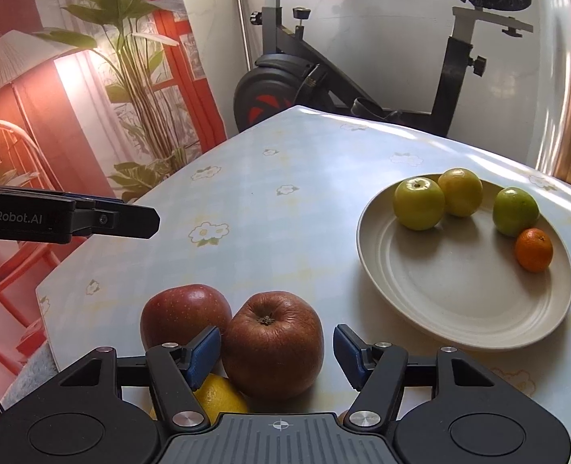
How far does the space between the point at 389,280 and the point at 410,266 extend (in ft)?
0.09

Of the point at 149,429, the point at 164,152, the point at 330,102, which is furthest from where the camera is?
the point at 330,102

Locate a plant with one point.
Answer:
[142,100]

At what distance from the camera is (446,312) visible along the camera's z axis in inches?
7.55

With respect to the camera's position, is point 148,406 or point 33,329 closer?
point 148,406

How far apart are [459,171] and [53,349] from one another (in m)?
0.45

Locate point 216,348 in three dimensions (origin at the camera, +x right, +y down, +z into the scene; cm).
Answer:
(-3.0, 5.1, 12.3)

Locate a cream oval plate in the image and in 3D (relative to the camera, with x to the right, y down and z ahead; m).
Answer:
(468,313), at (0.136, 0.057, 0.186)

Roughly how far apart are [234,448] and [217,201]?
1.110 ft

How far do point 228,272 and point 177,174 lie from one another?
26.0cm

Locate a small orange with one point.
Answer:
[533,249]

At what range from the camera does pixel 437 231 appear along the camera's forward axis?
0.25 metres

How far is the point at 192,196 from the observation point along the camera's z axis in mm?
388

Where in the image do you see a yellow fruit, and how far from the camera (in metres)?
(219, 398), 0.133 metres

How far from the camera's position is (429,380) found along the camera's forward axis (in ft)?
0.26

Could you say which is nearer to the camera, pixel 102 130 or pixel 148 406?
pixel 148 406

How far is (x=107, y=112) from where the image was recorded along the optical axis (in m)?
0.59

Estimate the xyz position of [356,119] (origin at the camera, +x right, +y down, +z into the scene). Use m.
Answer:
(0.127, -0.203, 0.505)

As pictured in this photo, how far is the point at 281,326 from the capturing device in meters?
0.15

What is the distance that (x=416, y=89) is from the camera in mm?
938

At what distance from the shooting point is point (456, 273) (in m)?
0.22

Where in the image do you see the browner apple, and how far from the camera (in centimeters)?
(274, 344), 14.7 centimeters
